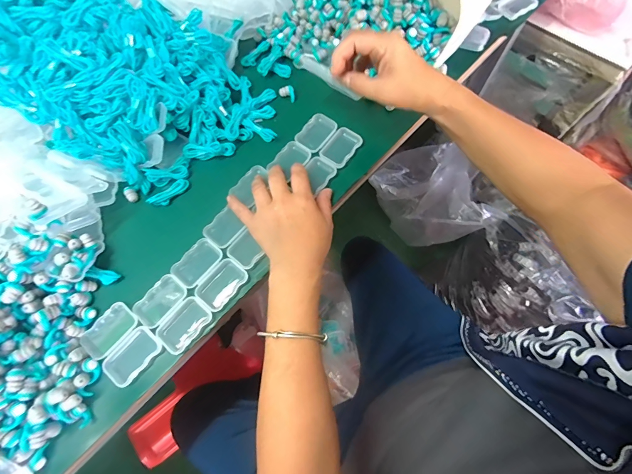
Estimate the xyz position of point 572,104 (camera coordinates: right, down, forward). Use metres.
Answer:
(0.524, -0.271, 0.671)

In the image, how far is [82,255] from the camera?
355mm

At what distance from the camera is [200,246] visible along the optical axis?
384mm

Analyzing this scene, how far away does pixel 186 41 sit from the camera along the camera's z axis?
0.42m

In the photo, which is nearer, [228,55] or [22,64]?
[22,64]

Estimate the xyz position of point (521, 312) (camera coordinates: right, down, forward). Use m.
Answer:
(0.515, 0.188, 0.824)

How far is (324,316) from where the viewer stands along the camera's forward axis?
0.69 metres

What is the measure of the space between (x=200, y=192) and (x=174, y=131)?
8.3 cm

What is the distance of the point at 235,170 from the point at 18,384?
1.046 ft

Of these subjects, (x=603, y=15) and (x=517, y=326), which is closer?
(x=603, y=15)

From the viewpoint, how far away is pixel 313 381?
286mm

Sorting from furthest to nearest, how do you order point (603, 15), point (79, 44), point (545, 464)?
point (603, 15)
point (79, 44)
point (545, 464)

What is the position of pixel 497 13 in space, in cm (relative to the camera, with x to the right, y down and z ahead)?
(28.4, -35.0, 51.4)

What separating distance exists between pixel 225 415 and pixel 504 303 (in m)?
0.72

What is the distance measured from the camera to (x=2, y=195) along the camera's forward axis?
372 mm

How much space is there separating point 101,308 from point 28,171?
16.5 centimetres

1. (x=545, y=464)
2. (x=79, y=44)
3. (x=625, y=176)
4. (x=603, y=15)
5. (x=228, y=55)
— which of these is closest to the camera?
(x=545, y=464)

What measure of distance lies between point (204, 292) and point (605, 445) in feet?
1.14

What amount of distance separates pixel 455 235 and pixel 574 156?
0.62 m

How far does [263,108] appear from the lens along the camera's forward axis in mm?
451

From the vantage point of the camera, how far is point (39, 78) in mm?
370

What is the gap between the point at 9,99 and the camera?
0.37 meters
